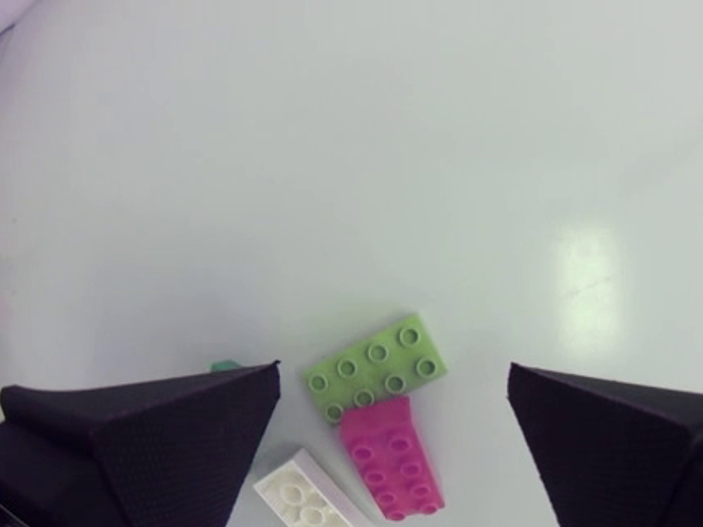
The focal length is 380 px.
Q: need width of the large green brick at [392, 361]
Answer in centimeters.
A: 2.9
